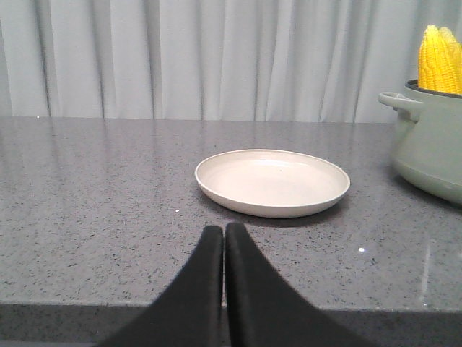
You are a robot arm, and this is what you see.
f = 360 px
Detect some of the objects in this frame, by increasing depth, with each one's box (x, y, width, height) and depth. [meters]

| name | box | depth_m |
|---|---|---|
| gray-green pot | [378, 80, 84, 124] | 0.432 |
| yellow corn cob | [418, 25, 44, 69] | 0.479 |
| white shallow bowl | [195, 149, 155, 69] | 0.485 |

